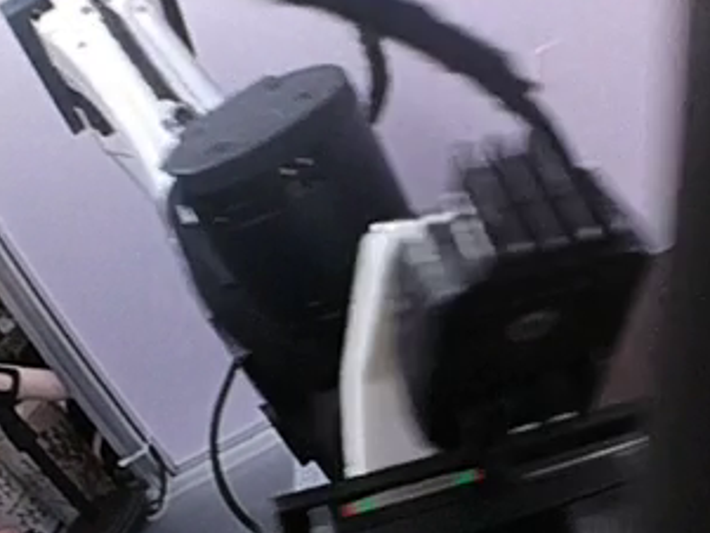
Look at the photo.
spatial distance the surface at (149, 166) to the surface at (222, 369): 47.4 centimetres
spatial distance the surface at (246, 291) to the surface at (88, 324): 59.2 centimetres
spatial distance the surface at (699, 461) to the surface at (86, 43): 35.7 centimetres
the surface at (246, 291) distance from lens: 21.6 centimetres
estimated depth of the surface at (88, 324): 75.9 centimetres
